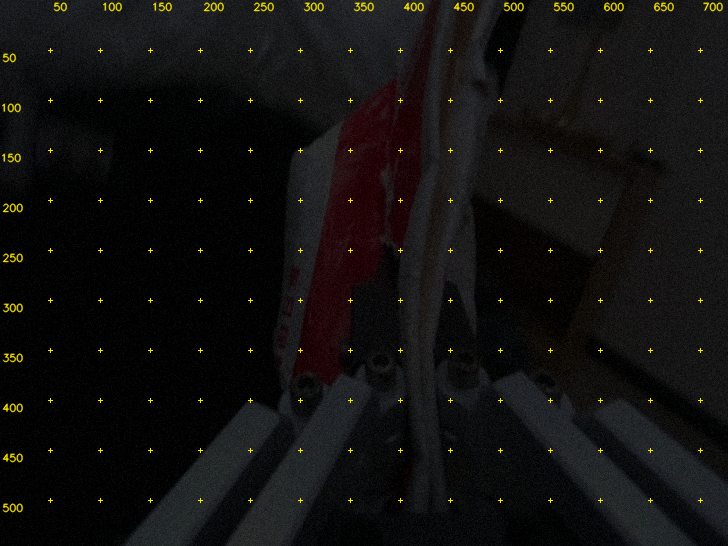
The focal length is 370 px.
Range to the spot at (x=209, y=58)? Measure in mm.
517

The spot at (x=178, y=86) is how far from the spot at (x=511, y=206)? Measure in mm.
771

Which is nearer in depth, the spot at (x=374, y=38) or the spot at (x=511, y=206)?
spot at (x=374, y=38)

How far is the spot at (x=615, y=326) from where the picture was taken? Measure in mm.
1083

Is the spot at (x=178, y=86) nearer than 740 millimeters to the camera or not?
Yes.

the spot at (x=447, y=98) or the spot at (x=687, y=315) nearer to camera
spot at (x=447, y=98)

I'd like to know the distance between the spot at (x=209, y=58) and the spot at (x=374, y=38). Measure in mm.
329

